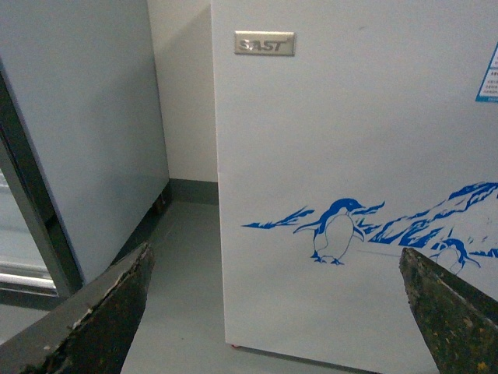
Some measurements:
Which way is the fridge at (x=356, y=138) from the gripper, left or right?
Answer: right
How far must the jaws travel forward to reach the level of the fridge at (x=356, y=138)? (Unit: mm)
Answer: around 296 mm
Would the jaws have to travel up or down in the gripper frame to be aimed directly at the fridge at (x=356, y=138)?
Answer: down
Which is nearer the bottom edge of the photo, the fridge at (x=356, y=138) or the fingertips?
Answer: the fingertips
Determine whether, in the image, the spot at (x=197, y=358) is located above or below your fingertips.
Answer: below
